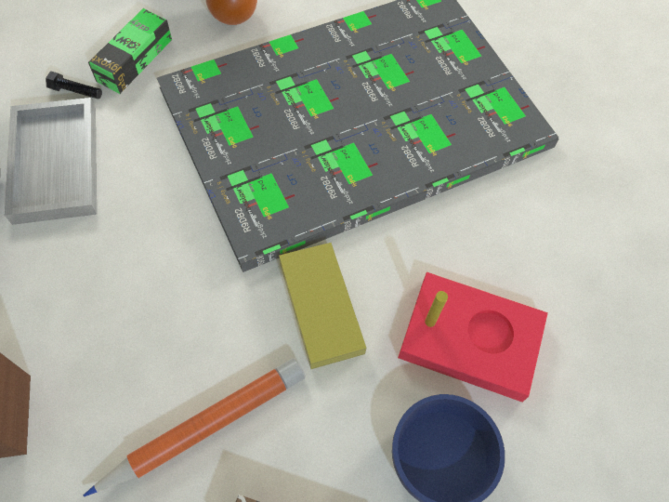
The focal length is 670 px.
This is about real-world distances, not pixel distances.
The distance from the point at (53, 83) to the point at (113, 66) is 0.05 m.
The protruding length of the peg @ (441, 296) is 0.04 m.
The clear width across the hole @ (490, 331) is 0.03 m.
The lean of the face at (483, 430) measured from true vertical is 10 degrees.
